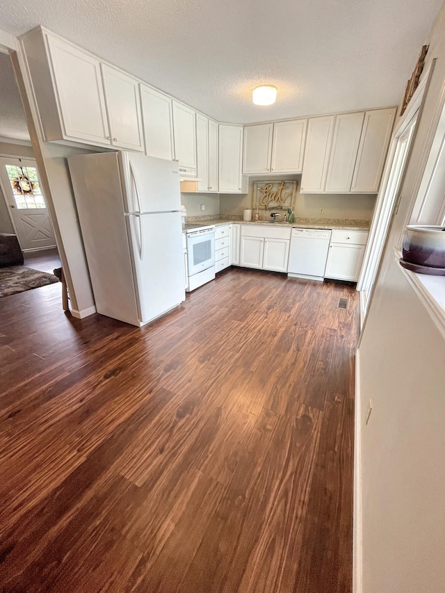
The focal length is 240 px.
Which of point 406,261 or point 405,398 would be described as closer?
point 405,398

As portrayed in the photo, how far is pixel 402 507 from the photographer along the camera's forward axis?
2.06 ft

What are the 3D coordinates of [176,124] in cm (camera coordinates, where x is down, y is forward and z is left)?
(-225, 315, 60)

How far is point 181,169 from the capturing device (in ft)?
11.2

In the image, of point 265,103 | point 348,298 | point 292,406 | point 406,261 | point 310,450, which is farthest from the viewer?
point 348,298

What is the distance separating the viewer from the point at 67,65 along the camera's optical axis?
77.0 inches

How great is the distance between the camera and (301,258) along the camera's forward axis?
4004mm

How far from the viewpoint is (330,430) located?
147 centimetres

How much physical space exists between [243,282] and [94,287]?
7.19 ft

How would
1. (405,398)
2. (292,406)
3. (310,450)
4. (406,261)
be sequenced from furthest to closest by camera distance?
(292,406) → (310,450) → (406,261) → (405,398)

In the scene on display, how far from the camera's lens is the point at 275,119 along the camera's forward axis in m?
3.74

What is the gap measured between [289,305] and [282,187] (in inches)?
96.1

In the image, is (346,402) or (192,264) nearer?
(346,402)

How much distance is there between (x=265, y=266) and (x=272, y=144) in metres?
1.97

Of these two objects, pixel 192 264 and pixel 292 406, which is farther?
pixel 192 264

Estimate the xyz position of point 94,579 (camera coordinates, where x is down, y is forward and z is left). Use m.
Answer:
(1.05, 0.90, 0.48)

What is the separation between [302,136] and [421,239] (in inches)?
141

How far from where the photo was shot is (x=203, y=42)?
76.6 inches

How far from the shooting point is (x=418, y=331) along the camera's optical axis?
770 mm

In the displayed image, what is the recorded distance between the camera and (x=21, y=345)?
2273 millimetres

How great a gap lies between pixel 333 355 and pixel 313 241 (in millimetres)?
2228

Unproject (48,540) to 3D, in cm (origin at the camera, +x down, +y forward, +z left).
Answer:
(101, 100, 72)

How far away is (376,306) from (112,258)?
240cm
